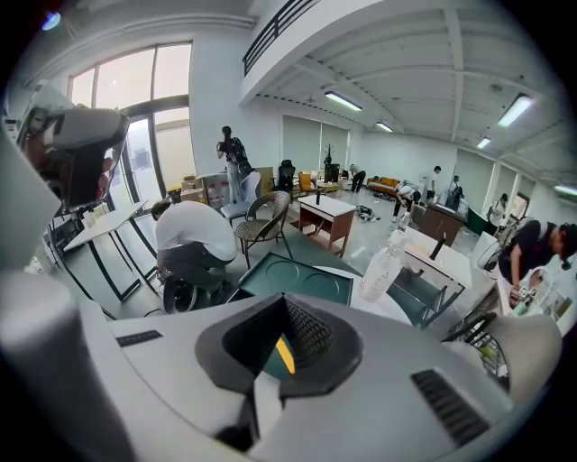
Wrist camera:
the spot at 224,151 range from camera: 2.22 metres
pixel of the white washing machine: Not visible
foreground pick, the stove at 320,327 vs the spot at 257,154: Not visible
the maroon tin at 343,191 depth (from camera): No maroon tin in this image
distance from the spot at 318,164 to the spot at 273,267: 5.39 metres
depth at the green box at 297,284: 0.31 metres
